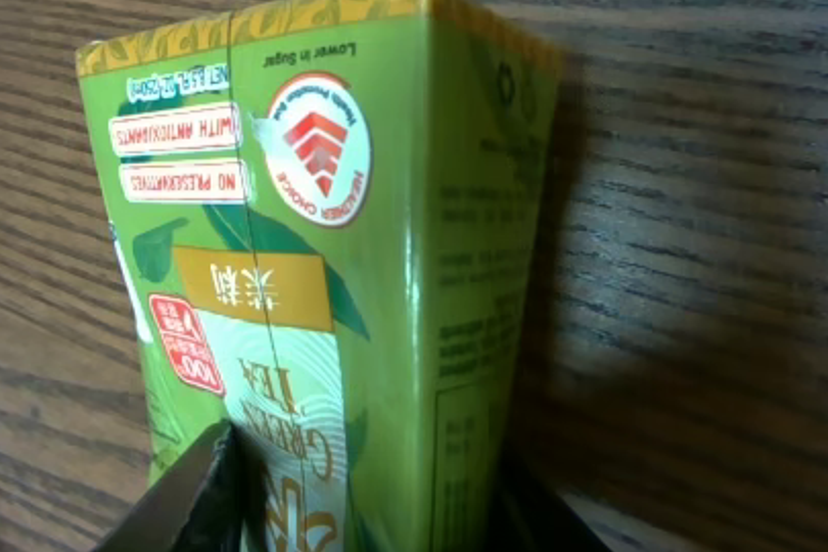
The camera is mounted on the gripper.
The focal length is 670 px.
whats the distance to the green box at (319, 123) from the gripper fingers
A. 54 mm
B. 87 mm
A
